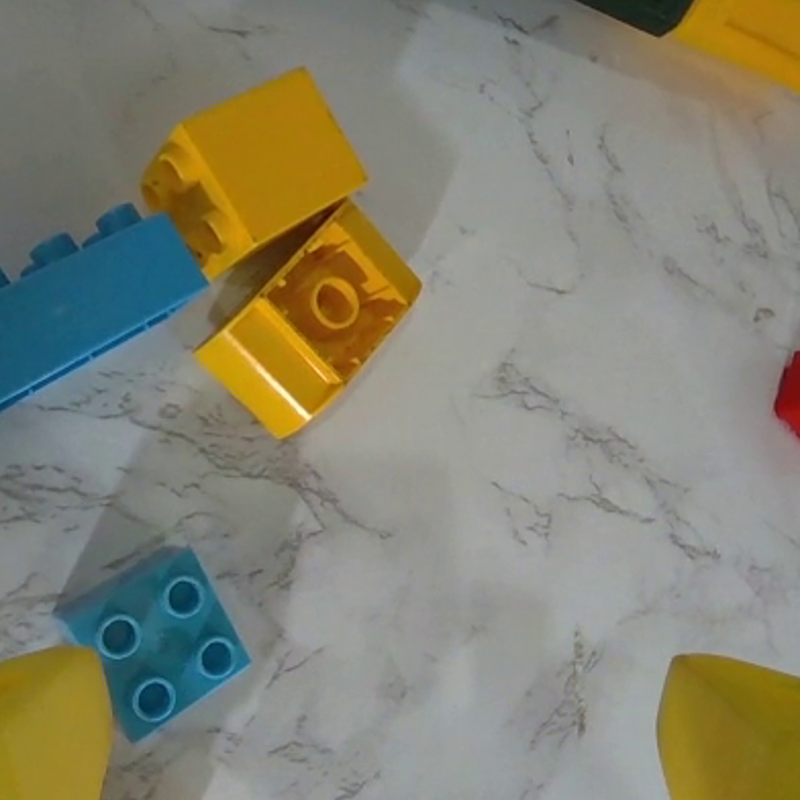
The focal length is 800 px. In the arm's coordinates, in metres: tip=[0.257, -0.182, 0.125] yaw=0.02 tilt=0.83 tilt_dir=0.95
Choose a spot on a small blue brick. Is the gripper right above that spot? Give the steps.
Small blue brick: at (156, 643)
Going straight down, the gripper lands at: (150, 618)
Error right in the image ≈ 0.002 m
Error up in the image ≈ -0.006 m
Image right, in the arm's axes = (cos(yaw), sin(yaw)) = (cos(0.02), sin(0.02)) = (1.000, 0.020)
Image up, in the arm's axes = (-sin(yaw), cos(yaw)) = (-0.020, 1.000)
Move = error right · image right + error up · image up = 0.002 · (1.000, 0.020) + (-0.006) · (-0.020, 1.000) = (0.002, -0.006) m
Goal = tip + move = (0.257, -0.182) + (0.002, -0.006) = (0.259, -0.188) m
Length of the move = √(0.002² + (-0.006)²) = 0.006 m
Lined up (within 0.02 m)? 0.006 < 0.02, so yes
